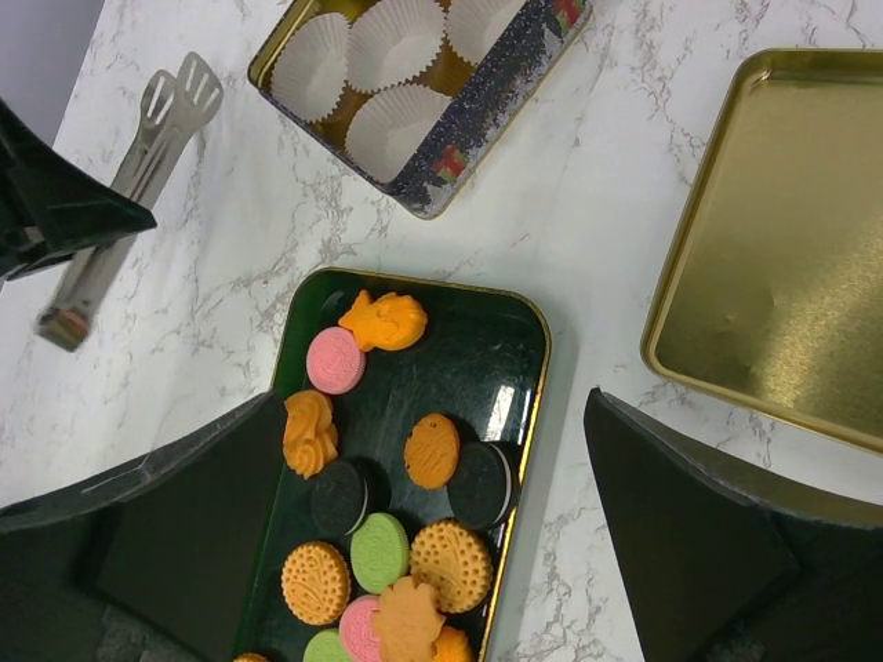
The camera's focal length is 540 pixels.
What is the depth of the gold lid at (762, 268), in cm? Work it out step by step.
Physical span ≈ 18.0 cm
Opposite edges: (762, 51), (762, 411)
Span in pixels = 411 - 51 = 360 px
Depth = focal length · physical span / span in pixels = 540 · 18.0 / 360 = 27.0 cm
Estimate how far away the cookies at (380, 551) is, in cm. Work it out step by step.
Physical span ≈ 4.3 cm
Opposite edges: (380, 513), (380, 593)
Span in pixels = 593 - 513 = 80 px
Depth = focal length · physical span / span in pixels = 540 · 4.3 / 80 = 29.0 cm
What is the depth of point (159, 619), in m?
0.084
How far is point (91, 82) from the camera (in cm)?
58.1
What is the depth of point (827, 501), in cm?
7.6
